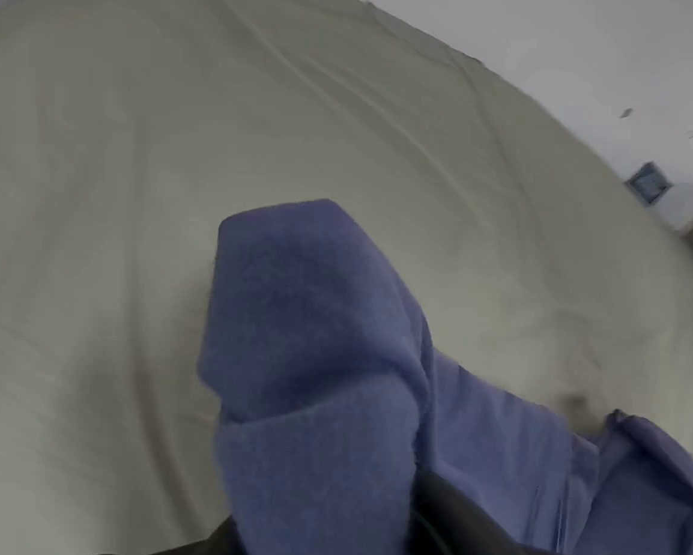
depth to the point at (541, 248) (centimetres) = 28.8
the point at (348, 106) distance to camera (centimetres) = 28.8
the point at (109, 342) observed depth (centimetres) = 13.1
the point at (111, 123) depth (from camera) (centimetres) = 18.7
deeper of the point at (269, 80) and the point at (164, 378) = point at (269, 80)
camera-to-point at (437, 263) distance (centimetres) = 22.3
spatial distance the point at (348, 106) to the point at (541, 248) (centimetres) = 22.3
